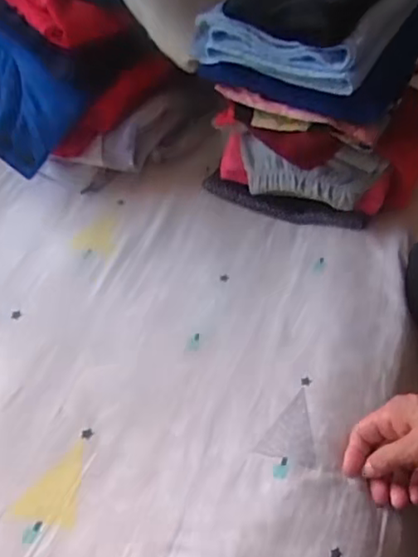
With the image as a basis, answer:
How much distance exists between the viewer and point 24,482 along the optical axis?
0.543 m

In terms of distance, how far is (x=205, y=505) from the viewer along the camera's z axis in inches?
20.32

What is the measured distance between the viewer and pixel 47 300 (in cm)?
67.7

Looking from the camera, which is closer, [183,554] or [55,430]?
[183,554]

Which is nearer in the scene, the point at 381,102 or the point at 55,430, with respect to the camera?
the point at 55,430

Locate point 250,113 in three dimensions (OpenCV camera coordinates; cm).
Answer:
(4.6, -17.5, 70.4)

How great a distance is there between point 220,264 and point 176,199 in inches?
4.62

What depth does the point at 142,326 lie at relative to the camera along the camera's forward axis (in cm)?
64.5

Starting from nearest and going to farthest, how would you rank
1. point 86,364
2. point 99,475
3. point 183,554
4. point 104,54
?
point 183,554
point 99,475
point 86,364
point 104,54

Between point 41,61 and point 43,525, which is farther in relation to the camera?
point 41,61

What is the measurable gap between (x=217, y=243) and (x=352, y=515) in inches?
13.64

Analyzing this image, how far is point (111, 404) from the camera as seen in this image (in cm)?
58.8

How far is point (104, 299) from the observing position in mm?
677

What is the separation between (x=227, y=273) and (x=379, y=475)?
0.911ft

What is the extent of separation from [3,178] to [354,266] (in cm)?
43.2

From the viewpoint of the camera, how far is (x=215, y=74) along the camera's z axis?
28.27 inches

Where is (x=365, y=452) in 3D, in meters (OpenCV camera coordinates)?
(0.139, 0.155, 0.544)

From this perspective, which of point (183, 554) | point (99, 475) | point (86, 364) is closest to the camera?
point (183, 554)

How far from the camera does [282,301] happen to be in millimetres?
677

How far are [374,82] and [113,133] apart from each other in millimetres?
308

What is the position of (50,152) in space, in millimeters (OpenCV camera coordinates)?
(-185, -146, 789)

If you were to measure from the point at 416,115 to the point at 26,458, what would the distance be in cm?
51.4

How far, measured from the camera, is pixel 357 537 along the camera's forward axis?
0.496 metres
